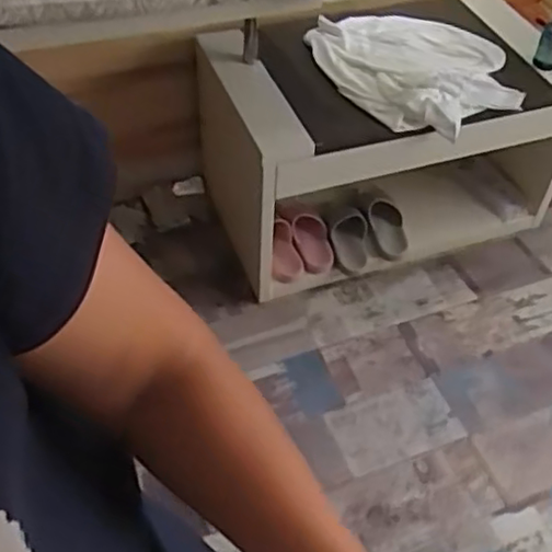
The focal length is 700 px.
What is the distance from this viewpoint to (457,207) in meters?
1.901

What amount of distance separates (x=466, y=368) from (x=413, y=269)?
0.968 feet

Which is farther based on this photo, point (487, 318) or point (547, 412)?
point (487, 318)

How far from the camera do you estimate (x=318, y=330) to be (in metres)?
1.643

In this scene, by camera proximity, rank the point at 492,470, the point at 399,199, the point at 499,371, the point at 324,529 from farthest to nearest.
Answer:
the point at 399,199 > the point at 499,371 > the point at 492,470 > the point at 324,529

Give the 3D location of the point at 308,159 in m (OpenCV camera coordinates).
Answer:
(0.065, -0.236, 1.412)

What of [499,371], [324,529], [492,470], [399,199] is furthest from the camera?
[399,199]

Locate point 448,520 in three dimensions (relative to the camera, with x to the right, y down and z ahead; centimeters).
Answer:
(33.6, 47.6, 137.7)

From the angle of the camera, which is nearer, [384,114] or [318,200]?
[384,114]

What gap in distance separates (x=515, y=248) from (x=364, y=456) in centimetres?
75.2

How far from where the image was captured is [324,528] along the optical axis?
1.414 feet

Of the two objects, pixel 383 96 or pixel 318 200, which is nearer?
pixel 383 96

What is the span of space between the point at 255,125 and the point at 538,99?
67.7 centimetres

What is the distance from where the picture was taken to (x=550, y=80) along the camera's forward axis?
164.5 cm

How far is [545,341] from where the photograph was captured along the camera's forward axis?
5.464ft

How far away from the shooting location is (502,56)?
1629 mm

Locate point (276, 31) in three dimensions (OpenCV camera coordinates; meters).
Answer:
(0.001, -0.553, 1.573)

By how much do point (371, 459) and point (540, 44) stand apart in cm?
103.0

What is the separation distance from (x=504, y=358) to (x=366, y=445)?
400mm

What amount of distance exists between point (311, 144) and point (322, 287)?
42.6 cm

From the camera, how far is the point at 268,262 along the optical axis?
1599mm

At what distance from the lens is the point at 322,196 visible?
1.881m

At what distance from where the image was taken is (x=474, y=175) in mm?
1916
